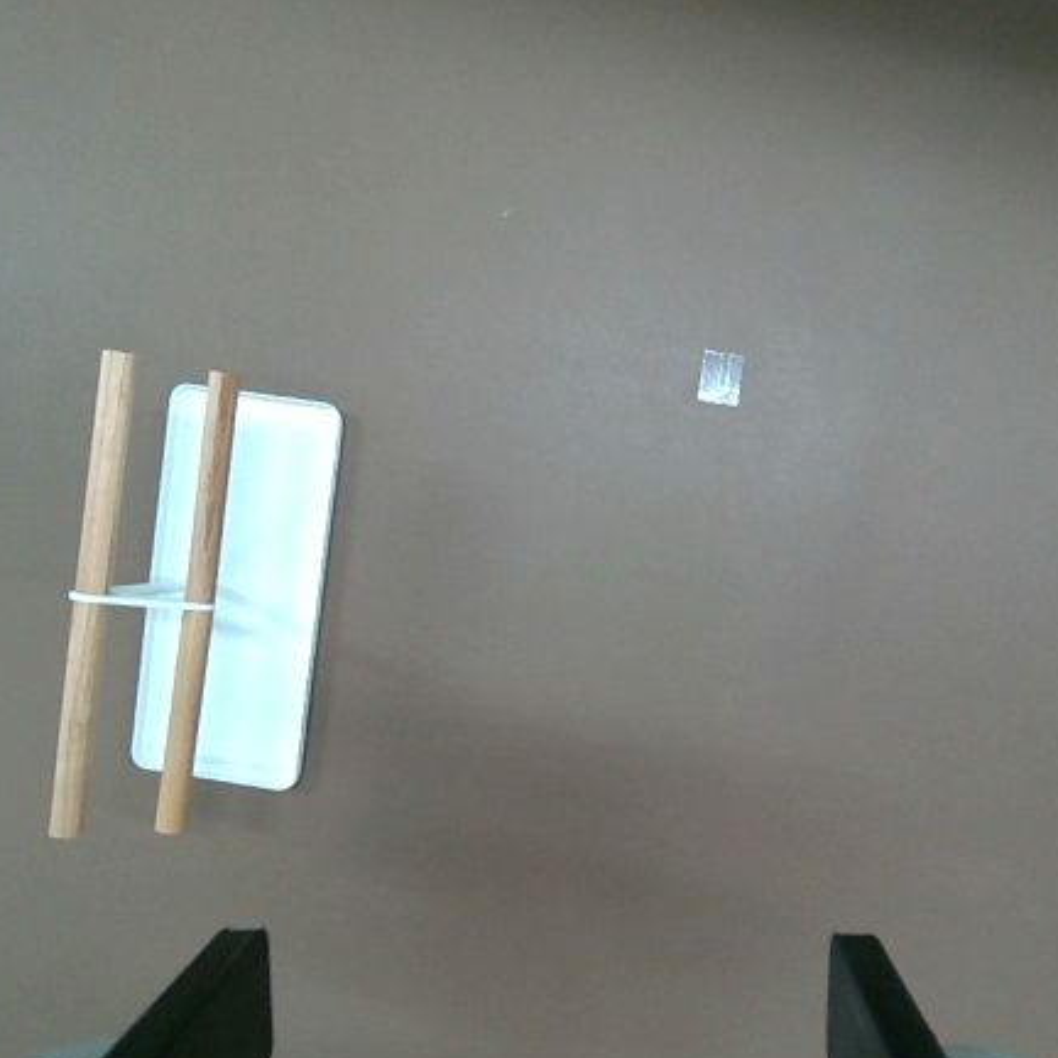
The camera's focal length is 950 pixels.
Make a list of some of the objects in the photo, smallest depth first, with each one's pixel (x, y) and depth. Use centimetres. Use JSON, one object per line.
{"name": "wooden stick", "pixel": [116, 375], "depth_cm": 44.4}
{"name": "wooden stick", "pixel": [219, 432], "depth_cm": 47.4}
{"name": "small silver square", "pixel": [721, 373], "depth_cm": 56.0}

